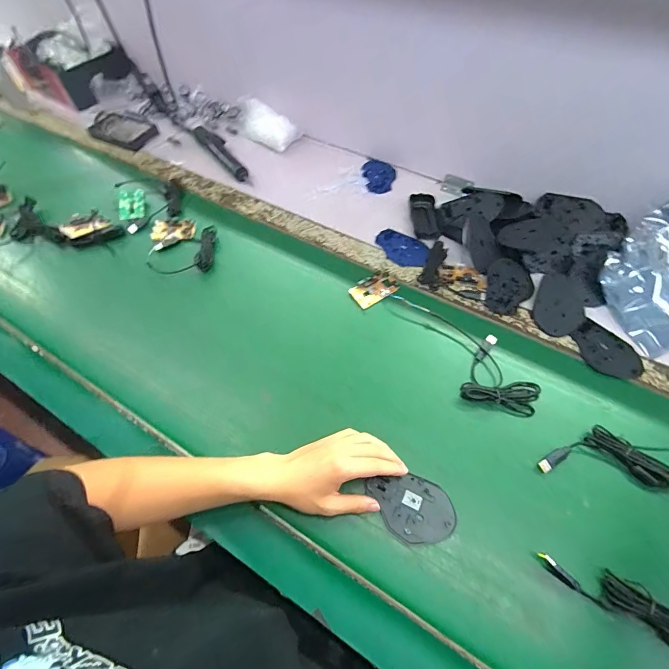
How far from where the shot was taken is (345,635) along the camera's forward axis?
1.198ft

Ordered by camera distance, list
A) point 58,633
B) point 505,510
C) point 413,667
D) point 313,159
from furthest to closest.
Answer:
point 313,159, point 505,510, point 413,667, point 58,633

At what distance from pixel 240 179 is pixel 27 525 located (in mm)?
690

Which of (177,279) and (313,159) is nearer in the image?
(177,279)

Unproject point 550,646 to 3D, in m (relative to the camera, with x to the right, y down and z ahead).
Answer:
(0.222, 0.320, 0.365)

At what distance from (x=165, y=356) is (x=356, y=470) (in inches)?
19.79

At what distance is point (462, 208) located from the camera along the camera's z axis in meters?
0.682

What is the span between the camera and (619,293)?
0.568 m

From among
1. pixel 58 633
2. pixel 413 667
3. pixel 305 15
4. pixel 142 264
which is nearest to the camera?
pixel 58 633

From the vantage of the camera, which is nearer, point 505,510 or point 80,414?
point 505,510

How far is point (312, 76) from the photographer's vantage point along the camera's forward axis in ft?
3.324

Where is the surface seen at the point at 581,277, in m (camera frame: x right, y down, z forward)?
(0.417, -0.096, 0.599)

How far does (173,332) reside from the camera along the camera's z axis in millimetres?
717

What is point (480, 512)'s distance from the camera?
43.2 cm

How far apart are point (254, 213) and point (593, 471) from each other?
69.6 centimetres

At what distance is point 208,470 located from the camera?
408 millimetres

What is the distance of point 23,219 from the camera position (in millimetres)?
723

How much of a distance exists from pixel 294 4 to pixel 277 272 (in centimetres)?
73.9

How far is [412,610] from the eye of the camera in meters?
0.384

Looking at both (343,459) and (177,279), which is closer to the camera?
(343,459)

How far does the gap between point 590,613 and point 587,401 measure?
24.9cm

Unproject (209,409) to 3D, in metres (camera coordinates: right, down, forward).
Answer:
(-0.240, 0.144, 0.683)

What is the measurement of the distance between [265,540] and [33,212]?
805 millimetres
